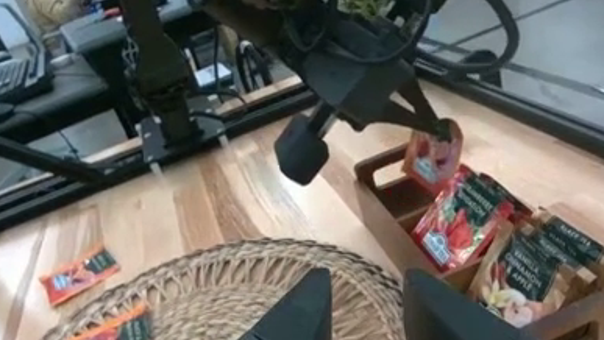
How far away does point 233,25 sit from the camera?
34.9 cm

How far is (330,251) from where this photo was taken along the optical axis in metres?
0.453

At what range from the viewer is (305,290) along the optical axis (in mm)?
93

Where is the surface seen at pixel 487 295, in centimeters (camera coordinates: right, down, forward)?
(11.6, 7.9, 30.9)

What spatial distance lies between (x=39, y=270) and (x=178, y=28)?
0.724 metres

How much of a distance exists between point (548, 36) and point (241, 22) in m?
3.184

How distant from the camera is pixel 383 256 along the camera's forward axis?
435 millimetres

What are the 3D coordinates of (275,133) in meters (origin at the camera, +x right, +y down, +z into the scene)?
(-0.038, -0.052, 0.745)

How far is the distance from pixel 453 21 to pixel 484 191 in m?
3.674

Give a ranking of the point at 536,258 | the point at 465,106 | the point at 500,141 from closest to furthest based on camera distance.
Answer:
the point at 536,258 < the point at 500,141 < the point at 465,106

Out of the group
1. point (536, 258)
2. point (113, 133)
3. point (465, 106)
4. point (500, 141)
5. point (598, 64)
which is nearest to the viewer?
point (536, 258)

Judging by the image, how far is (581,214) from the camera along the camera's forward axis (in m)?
0.409

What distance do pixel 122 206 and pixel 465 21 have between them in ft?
11.383

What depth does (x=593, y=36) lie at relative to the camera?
2857mm

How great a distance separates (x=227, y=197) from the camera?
61.4 centimetres

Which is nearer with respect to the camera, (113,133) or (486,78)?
(486,78)

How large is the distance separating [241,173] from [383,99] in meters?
0.351

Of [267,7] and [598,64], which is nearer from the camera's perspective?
[267,7]

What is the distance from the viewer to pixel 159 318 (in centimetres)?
44.0

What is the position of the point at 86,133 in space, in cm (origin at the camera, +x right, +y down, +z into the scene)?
(-44.2, -7.4, 105.9)

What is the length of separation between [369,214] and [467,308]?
375mm

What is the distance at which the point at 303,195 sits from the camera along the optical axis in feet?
1.847

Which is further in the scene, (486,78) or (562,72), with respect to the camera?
(562,72)
